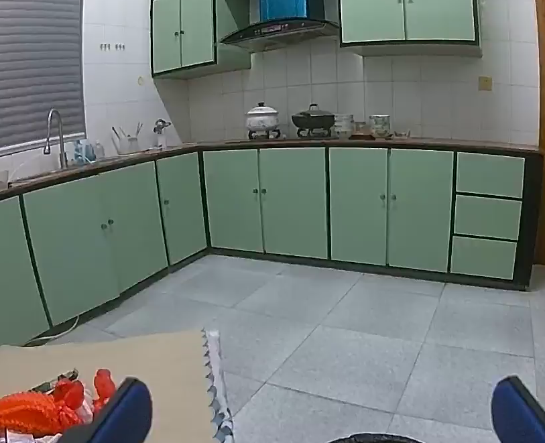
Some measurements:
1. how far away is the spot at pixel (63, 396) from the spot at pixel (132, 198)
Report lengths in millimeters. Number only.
1916
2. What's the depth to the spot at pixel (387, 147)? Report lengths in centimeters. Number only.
215.8
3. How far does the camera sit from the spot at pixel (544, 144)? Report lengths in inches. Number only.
84.3
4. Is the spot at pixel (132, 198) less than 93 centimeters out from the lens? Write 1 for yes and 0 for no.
0
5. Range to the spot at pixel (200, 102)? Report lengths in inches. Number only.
130.5
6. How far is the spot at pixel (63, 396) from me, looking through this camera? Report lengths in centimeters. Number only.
49.2
